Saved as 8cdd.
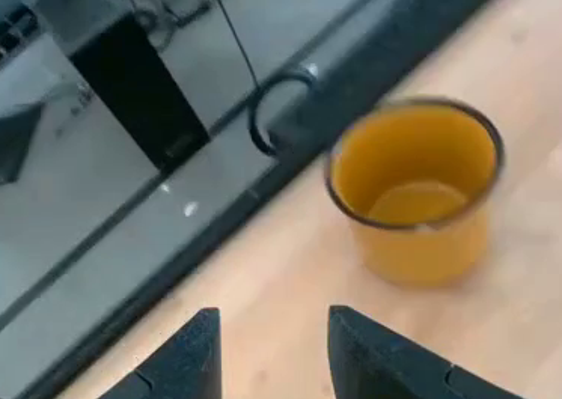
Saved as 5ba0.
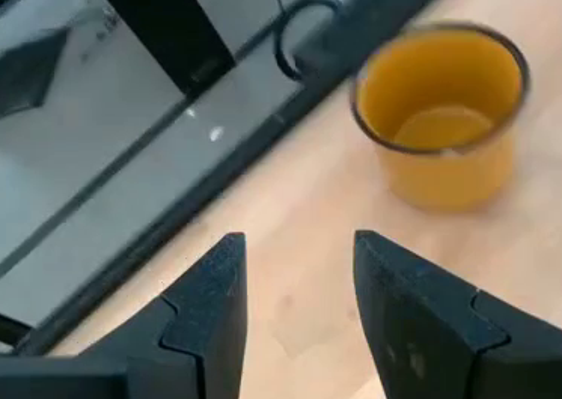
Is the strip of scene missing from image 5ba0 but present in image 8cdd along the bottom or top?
top
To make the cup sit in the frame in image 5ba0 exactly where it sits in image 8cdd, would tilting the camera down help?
no
